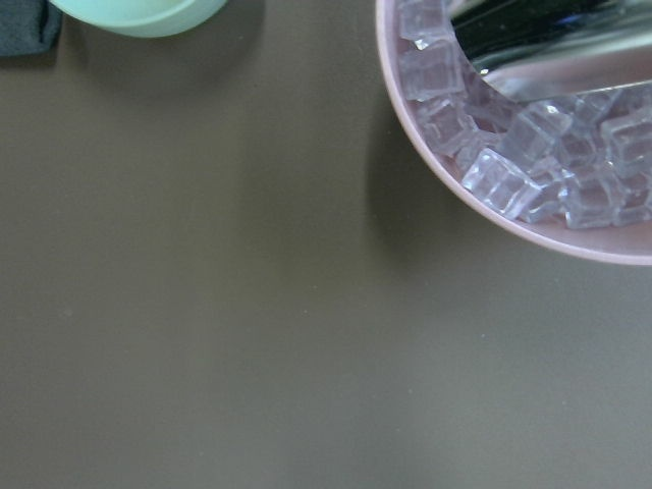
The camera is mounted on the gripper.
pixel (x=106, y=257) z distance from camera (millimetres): 310
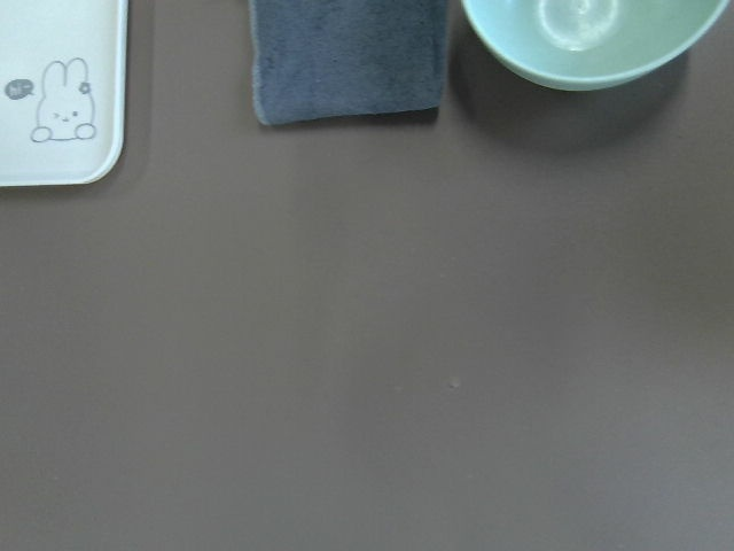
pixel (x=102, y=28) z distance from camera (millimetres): 392
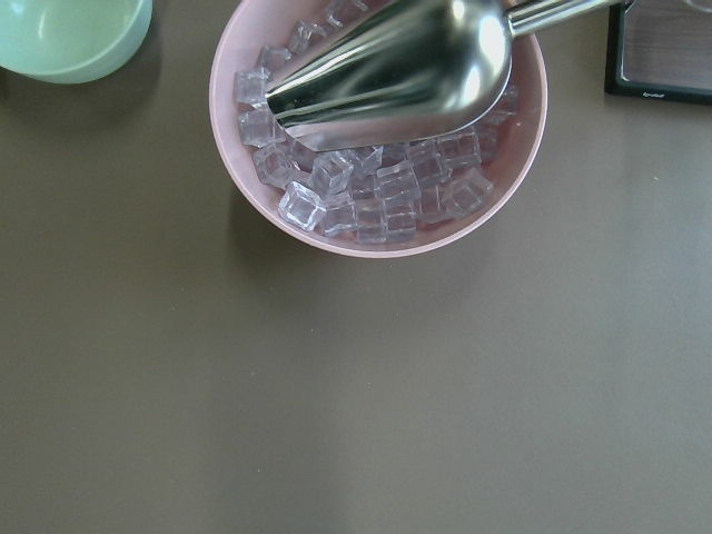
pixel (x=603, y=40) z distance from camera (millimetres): 404
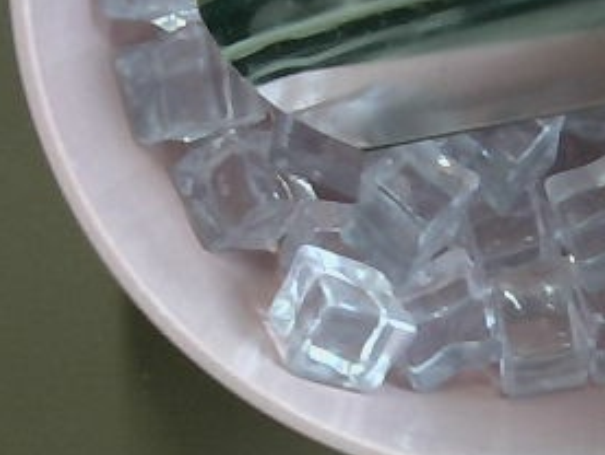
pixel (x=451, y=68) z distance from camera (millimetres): 203
